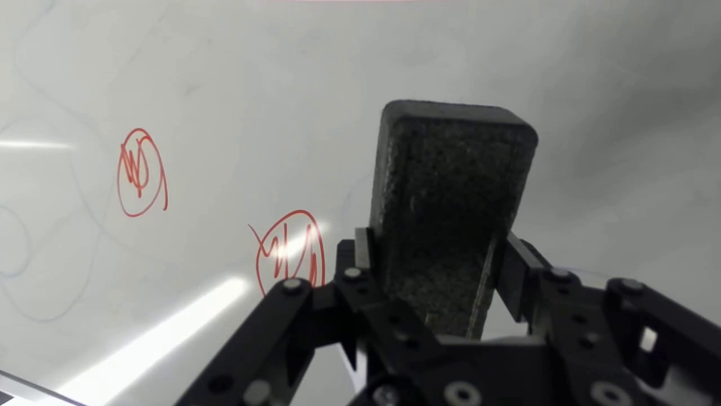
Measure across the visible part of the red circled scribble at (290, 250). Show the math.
True span ≈ 6.1 cm
Endpoints: (256, 257), (323, 245)
Span in pixels = √((323 − 256)² + (257 − 245)²) = 68 px
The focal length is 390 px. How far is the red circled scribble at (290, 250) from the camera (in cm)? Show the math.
Depth = focal length × true span ÷ span in pixels = 390 × 6.1 ÷ 68 = 35.0 cm
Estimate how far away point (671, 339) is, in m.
0.101
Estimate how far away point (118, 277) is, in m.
0.363
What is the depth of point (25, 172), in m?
0.365
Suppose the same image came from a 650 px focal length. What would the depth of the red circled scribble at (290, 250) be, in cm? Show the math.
Depth = focal length × true span ÷ span in pixels = 650 × 6.1 ÷ 68 = 58.3 cm
